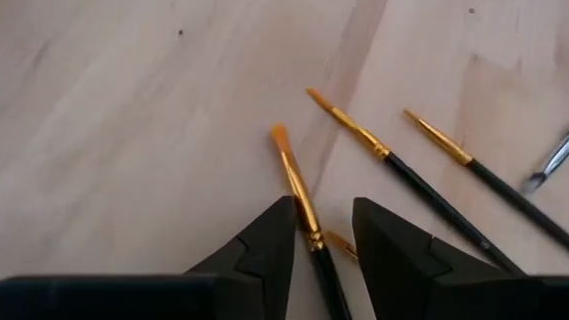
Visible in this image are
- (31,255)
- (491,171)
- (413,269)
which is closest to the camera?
(413,269)

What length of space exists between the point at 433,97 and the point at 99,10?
12.6cm

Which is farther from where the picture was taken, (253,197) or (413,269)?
(253,197)

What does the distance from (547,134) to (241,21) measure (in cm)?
13.0

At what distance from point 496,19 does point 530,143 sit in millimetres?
59

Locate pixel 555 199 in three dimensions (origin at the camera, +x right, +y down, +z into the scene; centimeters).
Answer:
(10.4, 1.5, 11.9)

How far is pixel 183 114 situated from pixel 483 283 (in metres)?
0.094

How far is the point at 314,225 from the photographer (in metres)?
0.101

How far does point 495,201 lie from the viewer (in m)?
0.115

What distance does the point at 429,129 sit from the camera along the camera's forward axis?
0.387ft

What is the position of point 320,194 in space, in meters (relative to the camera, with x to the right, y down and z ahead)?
(0.012, 0.011, 0.106)

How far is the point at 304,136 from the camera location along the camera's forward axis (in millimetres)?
111

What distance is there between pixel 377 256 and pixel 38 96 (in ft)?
0.366

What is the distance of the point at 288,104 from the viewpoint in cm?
11.4

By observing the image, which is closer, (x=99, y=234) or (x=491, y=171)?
(x=99, y=234)

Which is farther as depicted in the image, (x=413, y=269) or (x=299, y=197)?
(x=299, y=197)

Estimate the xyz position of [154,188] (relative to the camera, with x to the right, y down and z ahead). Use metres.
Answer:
(-0.039, 0.009, 0.099)

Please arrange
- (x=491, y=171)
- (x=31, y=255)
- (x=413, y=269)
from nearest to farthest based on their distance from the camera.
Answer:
(x=413, y=269)
(x=31, y=255)
(x=491, y=171)

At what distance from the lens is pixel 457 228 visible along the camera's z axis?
11.0 centimetres

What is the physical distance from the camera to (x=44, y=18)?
4.31 inches

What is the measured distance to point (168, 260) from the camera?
0.094 metres

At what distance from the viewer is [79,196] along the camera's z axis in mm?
95
